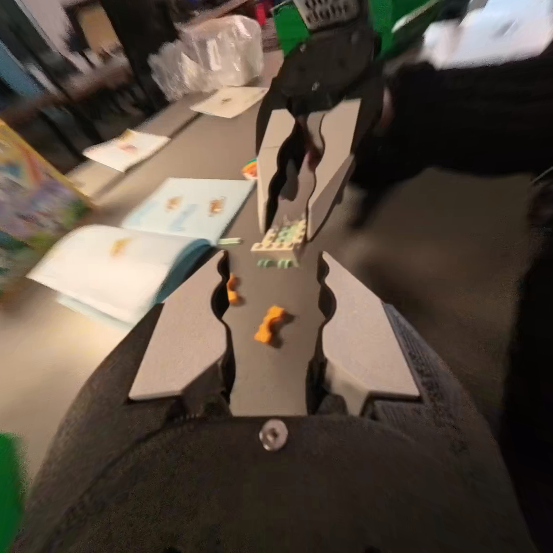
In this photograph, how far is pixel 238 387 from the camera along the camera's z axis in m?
0.18

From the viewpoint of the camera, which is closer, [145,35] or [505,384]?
[505,384]

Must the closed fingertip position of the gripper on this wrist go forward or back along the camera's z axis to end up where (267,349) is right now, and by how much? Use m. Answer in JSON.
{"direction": "forward", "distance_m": 0.038}

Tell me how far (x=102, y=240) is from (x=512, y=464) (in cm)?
38.1

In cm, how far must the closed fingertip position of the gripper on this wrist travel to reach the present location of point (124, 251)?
18.8

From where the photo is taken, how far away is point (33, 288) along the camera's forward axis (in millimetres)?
314

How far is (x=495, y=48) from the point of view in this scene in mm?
391

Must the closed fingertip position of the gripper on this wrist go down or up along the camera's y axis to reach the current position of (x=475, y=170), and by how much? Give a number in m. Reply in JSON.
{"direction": "up", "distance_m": 0.091}

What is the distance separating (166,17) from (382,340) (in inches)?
98.43

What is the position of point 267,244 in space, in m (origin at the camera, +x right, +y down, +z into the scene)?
(-0.006, -0.022, 0.161)

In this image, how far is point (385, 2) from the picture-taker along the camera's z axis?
381 millimetres

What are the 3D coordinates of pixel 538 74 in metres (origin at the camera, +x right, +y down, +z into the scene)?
(0.206, -0.159, 0.182)

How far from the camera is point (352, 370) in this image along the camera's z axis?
6.8cm

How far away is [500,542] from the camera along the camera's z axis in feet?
0.12

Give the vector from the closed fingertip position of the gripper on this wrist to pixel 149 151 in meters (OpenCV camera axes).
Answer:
(-0.264, -0.246, 0.331)

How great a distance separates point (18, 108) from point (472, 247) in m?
2.69

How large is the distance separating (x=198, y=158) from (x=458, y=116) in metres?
0.37

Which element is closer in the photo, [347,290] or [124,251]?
[347,290]

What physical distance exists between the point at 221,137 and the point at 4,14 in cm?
192.8

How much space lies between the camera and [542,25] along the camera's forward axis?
0.40 metres

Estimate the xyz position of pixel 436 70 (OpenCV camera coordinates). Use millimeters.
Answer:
(143, -184, 207)

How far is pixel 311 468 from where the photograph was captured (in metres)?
0.04

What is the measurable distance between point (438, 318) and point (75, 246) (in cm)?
37.5

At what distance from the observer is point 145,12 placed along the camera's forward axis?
4.929 ft

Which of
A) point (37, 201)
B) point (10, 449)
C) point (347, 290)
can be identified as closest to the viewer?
point (347, 290)

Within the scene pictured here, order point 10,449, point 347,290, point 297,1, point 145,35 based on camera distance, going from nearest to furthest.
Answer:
point 347,290 < point 297,1 < point 10,449 < point 145,35

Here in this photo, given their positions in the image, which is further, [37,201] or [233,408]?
[37,201]
